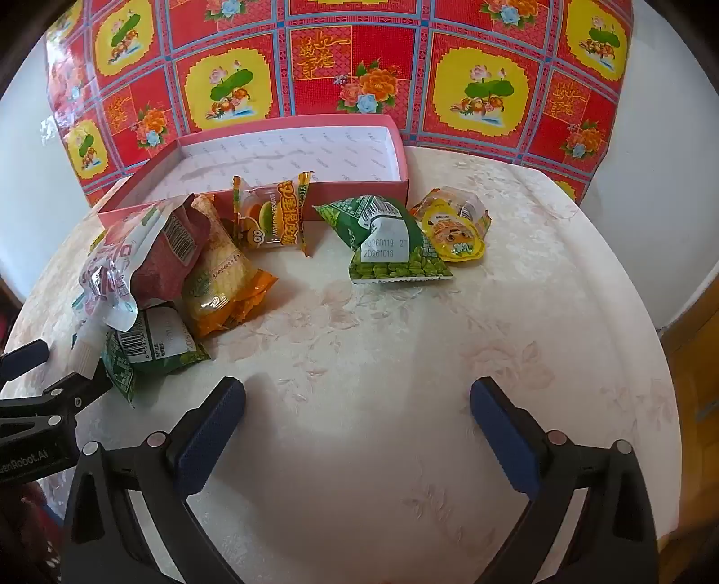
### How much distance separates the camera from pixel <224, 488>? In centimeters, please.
I'd say 8.5 cm.

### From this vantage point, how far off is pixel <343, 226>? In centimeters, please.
The camera is 14.6 cm from pixel <343, 226>.

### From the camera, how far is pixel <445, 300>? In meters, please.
I'd say 0.144 m.

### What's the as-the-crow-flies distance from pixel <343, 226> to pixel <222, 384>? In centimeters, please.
Just about 9.9 cm.

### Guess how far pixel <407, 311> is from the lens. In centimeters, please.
Estimated at 14.0 cm.

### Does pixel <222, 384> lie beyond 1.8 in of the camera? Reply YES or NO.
YES

